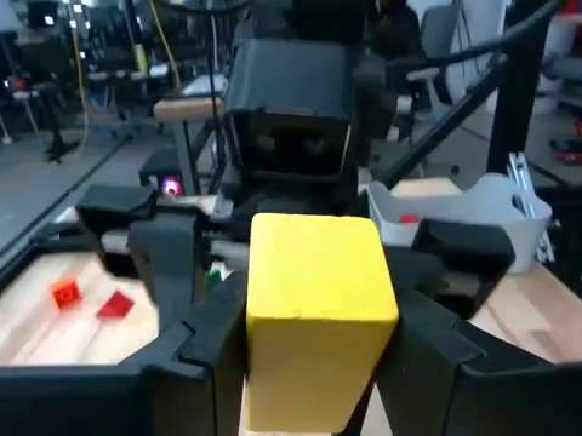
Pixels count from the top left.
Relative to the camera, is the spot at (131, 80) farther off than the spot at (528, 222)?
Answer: yes
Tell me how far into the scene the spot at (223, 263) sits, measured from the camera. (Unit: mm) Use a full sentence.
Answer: Measured from the camera, the spot at (223, 263) is 176 millimetres away.
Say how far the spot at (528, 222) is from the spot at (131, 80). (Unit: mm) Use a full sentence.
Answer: The distance separating the spot at (528, 222) and the spot at (131, 80) is roughly 5013 millimetres.
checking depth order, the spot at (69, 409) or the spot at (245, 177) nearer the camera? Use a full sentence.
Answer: Between the spot at (69, 409) and the spot at (245, 177), the lens is nearest to the spot at (69, 409).
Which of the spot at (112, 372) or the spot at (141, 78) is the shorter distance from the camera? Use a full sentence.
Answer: In the depth comparison of the spot at (112, 372) and the spot at (141, 78), the closer one is the spot at (112, 372).
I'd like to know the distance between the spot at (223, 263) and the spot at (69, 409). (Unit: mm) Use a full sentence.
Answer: A string stretched from the spot at (223, 263) to the spot at (69, 409) would measure 141 millimetres.
